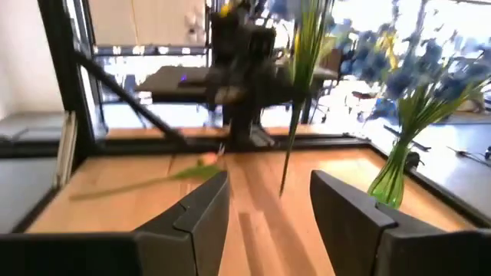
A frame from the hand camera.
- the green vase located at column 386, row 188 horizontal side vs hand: right
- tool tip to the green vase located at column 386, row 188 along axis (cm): 30.3
